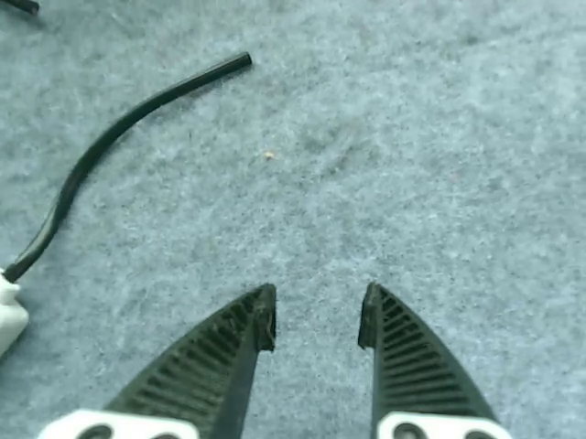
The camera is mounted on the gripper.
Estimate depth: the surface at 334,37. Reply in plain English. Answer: Roughly 17.6 centimeters from the viewpoint.
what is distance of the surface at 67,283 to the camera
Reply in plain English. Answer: It's about 15.8 centimeters away.
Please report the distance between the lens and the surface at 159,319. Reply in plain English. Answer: Roughly 15.5 centimeters from the viewpoint.
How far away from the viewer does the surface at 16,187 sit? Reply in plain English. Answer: About 16.5 centimeters from the camera.
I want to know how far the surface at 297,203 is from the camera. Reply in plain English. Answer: The surface at 297,203 sits about 16.1 centimeters away.
